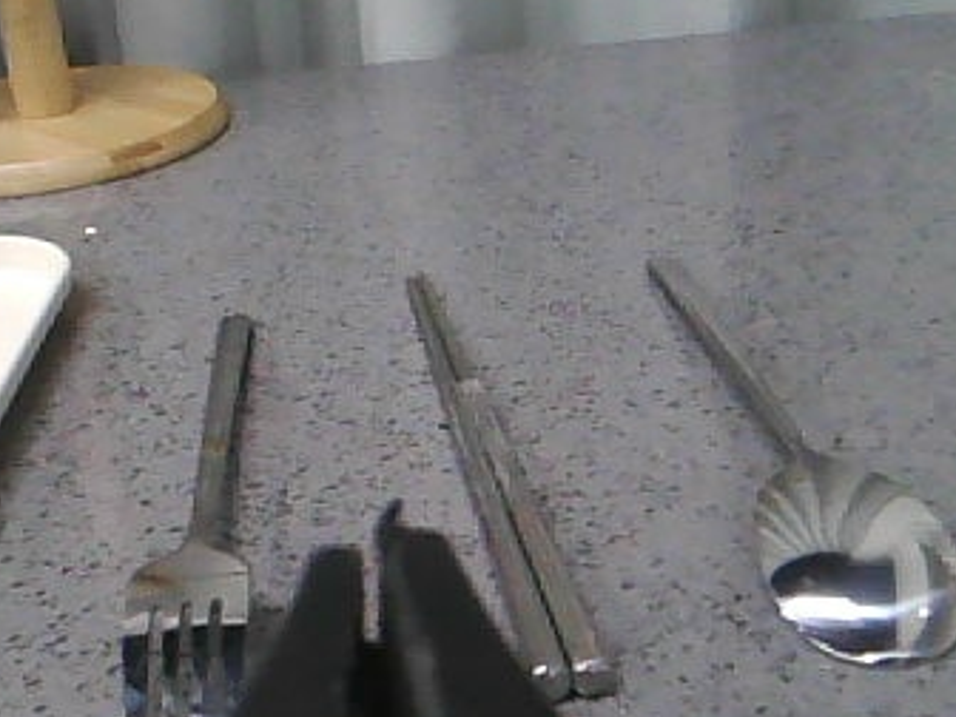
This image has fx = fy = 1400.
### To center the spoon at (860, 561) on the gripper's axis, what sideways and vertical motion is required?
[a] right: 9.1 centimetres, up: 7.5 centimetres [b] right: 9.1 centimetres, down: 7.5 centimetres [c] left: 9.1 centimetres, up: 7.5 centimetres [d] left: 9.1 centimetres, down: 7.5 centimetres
[b] right: 9.1 centimetres, down: 7.5 centimetres

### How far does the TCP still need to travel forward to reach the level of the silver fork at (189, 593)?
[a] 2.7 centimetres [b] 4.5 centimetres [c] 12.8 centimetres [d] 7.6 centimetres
[c] 12.8 centimetres

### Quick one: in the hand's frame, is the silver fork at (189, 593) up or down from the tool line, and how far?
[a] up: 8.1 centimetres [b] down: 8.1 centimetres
[b] down: 8.1 centimetres

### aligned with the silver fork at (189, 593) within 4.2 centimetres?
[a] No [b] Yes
[a] No

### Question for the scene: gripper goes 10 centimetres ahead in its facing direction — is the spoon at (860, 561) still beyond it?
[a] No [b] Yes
[b] Yes

